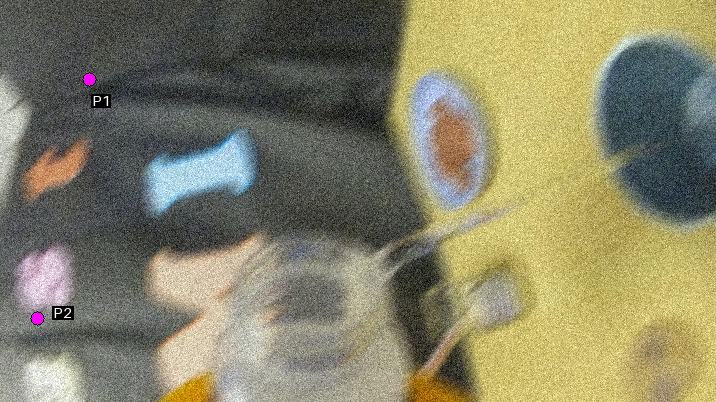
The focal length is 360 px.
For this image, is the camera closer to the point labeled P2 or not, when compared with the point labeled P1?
Yes
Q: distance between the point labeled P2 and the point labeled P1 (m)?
0.986 metres
